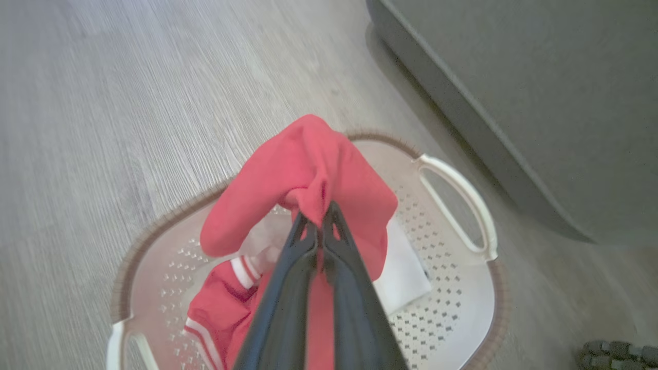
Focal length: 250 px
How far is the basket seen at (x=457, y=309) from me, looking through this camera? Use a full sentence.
The distance from the camera to the basket seen at (x=457, y=309) is 24.7 cm.
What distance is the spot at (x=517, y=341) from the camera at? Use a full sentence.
The camera is separated from the spot at (x=517, y=341) by 35.6 cm.
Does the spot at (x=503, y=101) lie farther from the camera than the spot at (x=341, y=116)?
no
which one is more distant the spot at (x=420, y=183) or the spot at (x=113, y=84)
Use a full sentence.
Seen from the camera, of the spot at (x=420, y=183) and the spot at (x=113, y=84) the further one is the spot at (x=113, y=84).
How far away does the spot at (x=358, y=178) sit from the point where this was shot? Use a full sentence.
The spot at (x=358, y=178) has a depth from the camera of 12.1 cm.
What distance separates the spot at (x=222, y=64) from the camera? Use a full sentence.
Relative to the camera, the spot at (x=222, y=64) sits at a depth of 43.7 cm.
